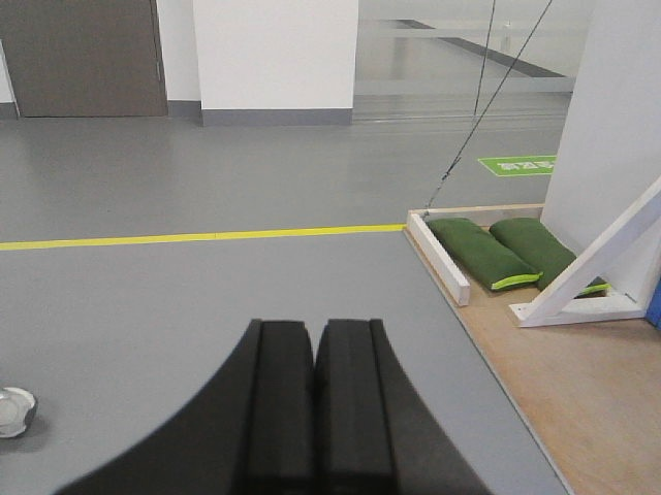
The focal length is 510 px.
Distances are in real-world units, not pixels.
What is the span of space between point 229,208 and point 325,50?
140.0 cm

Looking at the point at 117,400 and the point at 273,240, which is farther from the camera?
the point at 273,240

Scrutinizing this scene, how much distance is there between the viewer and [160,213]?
2.155 meters

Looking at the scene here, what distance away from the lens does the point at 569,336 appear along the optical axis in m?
1.454

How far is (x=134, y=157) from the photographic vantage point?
2.745m

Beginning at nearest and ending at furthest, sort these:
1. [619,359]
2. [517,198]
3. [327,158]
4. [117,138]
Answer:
[619,359], [517,198], [327,158], [117,138]

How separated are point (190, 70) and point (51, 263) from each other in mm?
1872

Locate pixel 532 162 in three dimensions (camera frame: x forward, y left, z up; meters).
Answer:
(2.743, -1.145, 0.339)

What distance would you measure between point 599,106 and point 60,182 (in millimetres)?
2275

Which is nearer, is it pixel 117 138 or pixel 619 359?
pixel 619 359

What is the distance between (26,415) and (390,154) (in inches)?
84.66

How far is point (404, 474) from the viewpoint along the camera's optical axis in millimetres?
81

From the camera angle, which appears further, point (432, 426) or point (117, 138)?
point (117, 138)

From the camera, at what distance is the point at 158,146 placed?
2882 mm

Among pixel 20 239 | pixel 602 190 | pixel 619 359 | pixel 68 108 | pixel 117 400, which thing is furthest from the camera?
pixel 68 108

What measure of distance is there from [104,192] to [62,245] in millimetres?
489

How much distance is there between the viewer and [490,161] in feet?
9.052

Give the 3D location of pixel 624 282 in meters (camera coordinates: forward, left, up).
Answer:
(1.587, -0.944, -0.174)

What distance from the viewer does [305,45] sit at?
10.075ft

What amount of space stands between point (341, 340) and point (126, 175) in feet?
8.479

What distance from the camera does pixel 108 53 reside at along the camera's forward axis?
10.501 ft

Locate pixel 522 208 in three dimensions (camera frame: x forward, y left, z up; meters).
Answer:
(2.027, -0.806, 0.067)

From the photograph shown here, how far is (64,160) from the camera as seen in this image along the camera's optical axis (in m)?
2.692
